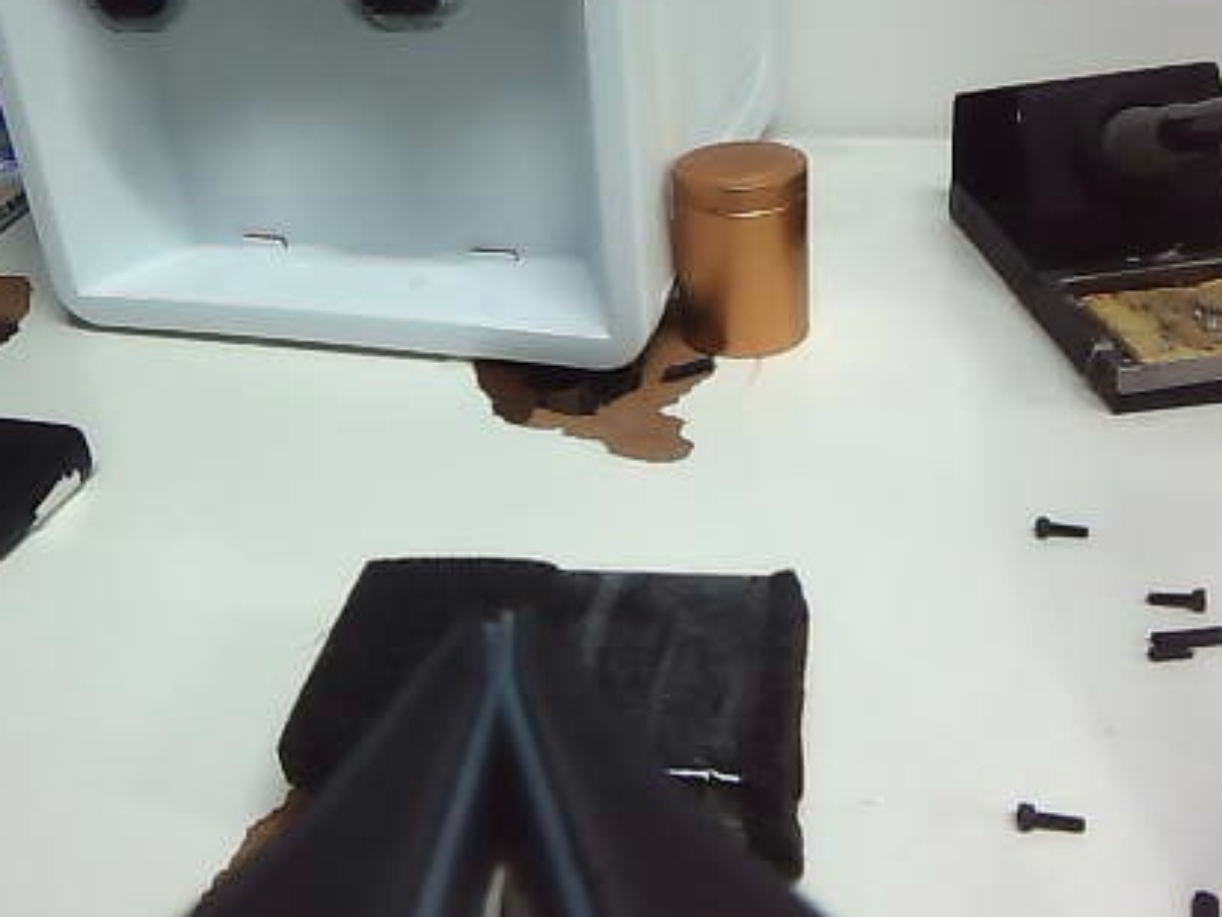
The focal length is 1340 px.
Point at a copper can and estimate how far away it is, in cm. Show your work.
Location: (737, 218)
Endpoints: (737, 143), (742, 354)
Span in pixels = √((742 - 737)² + (354 - 143)²) = 211 px
Real span ≈ 7.4 cm
Depth = focal length × real span / span in pixels = 1340 × 7.4 / 211 = 47.0 cm
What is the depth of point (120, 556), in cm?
40.7
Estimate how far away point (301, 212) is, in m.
0.54
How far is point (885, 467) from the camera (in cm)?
40.5
